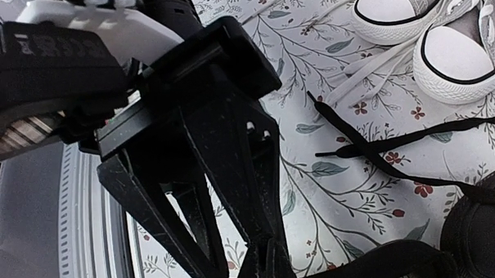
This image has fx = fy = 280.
To aim at the shoe at (462,56), must I shift up or down in what my camera sees?
=> Up.
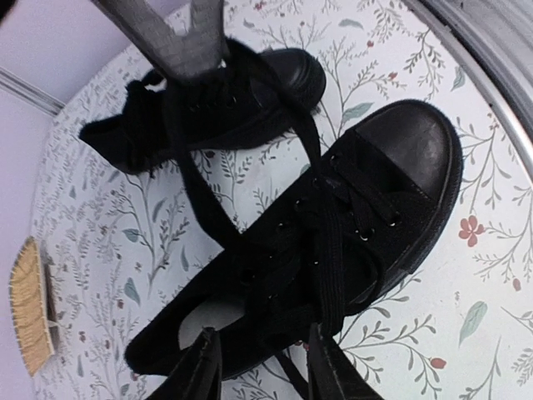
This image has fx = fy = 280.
To aim at the black shoe at (391,172), must I shift up or down in what my camera sees?
=> Up.
